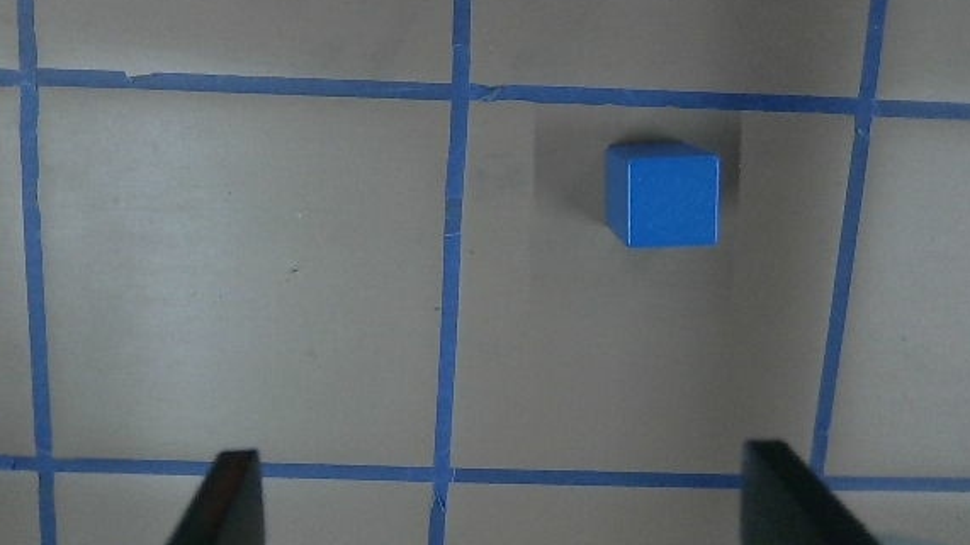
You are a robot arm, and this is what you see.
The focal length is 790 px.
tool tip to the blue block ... 0.278 m
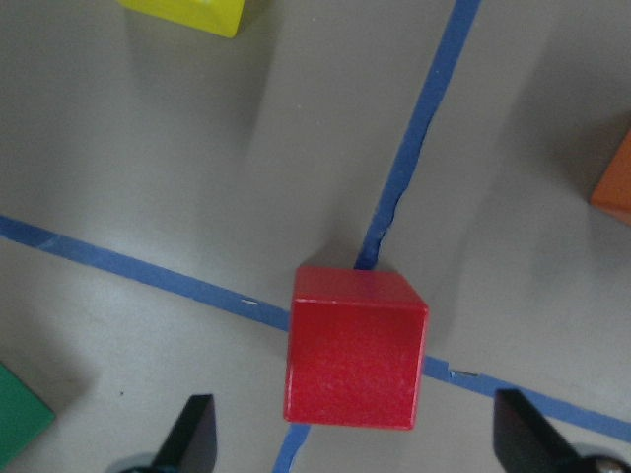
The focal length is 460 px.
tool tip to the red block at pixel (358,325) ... 0.026 m
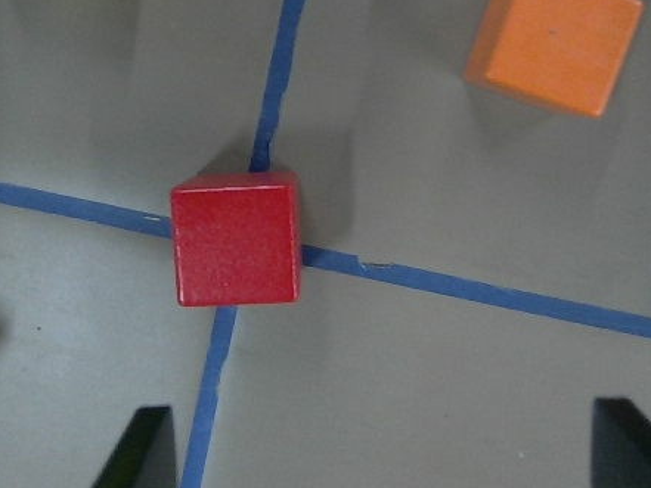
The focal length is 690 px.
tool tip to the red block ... 0.125 m
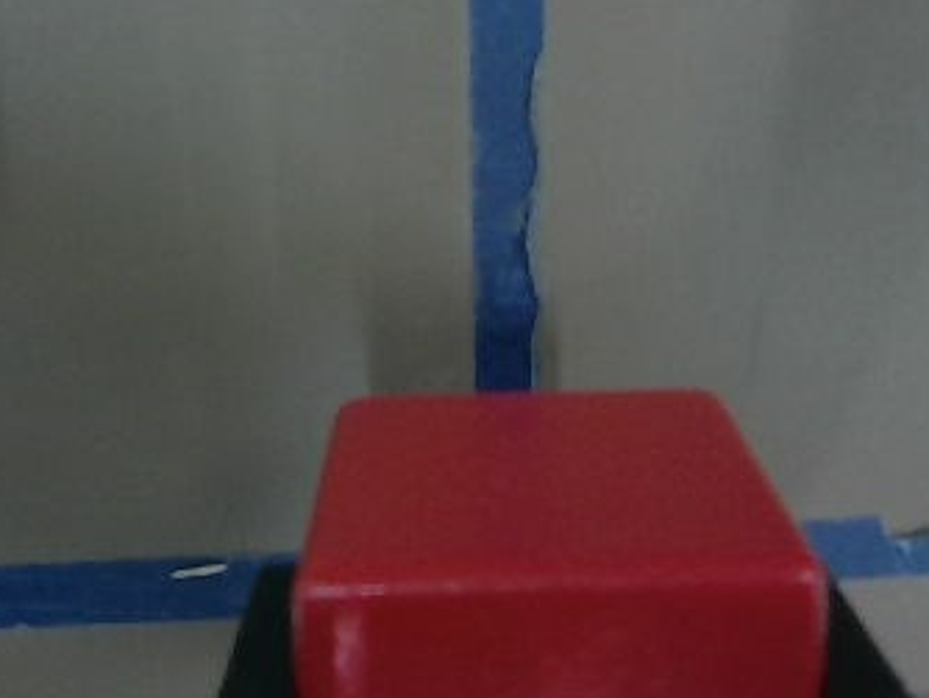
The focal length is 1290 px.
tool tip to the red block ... 0.046 m
